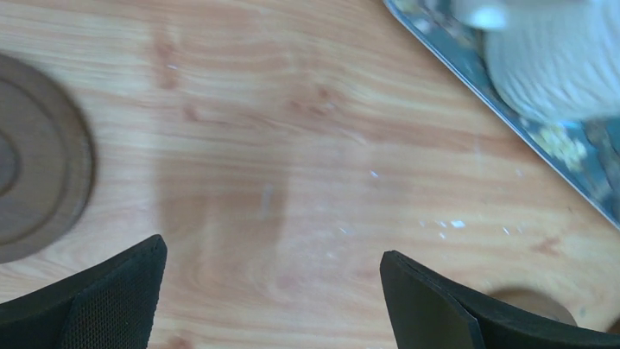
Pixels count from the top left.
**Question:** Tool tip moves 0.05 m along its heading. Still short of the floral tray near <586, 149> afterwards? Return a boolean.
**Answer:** True

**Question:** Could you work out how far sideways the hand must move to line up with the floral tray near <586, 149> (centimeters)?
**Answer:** 20.9 cm right

